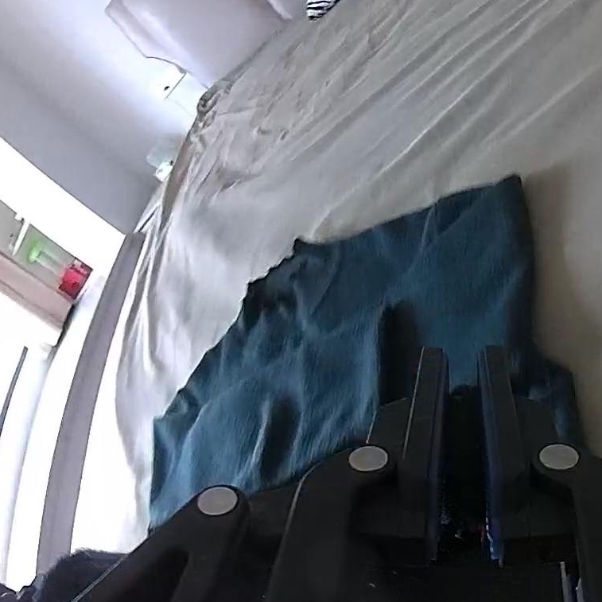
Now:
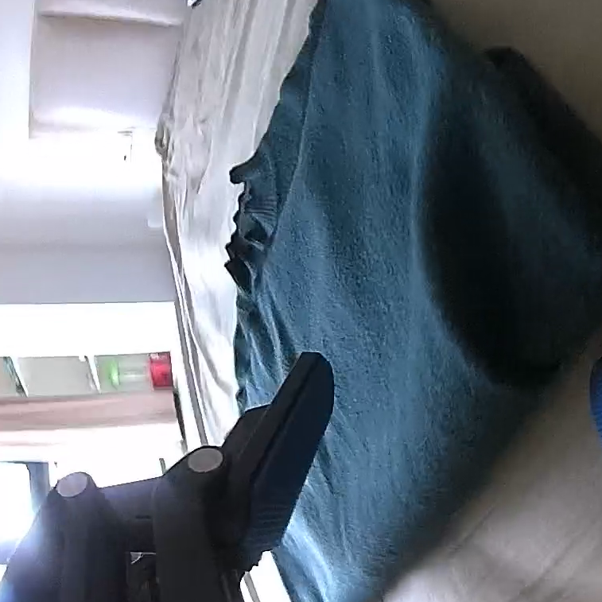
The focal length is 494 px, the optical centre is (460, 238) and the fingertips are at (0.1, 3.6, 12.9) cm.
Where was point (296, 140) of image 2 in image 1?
[372, 275]
